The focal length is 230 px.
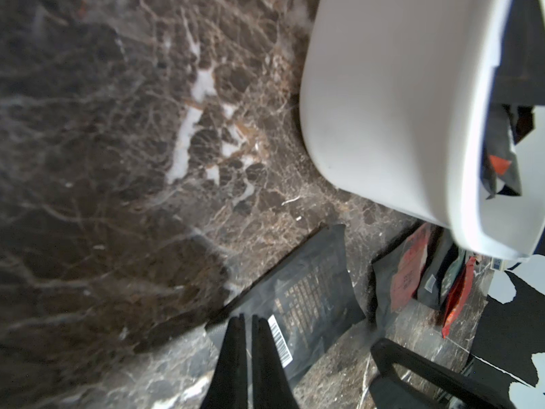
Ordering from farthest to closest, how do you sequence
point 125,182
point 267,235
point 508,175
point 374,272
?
point 374,272, point 508,175, point 267,235, point 125,182

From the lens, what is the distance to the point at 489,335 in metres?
0.595

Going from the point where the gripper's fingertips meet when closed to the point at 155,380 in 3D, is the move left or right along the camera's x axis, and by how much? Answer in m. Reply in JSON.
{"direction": "left", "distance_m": 0.039}

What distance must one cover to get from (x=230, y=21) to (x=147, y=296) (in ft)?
0.310

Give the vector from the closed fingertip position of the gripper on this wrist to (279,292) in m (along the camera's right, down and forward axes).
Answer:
(0.011, -0.006, 0.023)

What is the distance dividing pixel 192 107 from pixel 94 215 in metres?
0.044

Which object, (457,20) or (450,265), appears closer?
(457,20)

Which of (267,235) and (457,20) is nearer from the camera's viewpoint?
(457,20)

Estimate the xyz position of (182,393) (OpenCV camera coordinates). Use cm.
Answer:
(-3.9, 7.6, 9.8)

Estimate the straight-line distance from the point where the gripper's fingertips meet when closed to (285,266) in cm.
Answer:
3.2

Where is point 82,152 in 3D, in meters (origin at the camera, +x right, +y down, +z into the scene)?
(-0.053, -0.014, 0.059)

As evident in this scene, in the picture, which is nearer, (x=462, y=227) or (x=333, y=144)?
(x=462, y=227)

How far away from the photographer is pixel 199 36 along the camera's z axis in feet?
0.236

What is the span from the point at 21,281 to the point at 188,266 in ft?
0.151

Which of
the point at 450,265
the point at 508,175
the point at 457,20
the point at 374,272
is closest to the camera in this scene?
the point at 457,20

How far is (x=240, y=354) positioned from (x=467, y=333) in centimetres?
59.5

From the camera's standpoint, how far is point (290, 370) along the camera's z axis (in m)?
0.139

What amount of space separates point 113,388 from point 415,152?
0.120 metres

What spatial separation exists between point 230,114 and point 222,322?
83 mm

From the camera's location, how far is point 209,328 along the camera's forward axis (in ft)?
0.323

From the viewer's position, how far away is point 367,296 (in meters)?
0.188

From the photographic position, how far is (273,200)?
0.106 metres

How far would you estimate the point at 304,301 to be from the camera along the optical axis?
0.132m

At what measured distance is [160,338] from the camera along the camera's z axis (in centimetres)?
8.6

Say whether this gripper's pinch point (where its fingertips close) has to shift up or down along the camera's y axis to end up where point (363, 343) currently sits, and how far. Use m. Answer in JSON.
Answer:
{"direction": "down", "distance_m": 0.061}

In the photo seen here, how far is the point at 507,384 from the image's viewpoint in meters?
0.572

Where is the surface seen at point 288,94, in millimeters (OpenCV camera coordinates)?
(6, -45, 99)
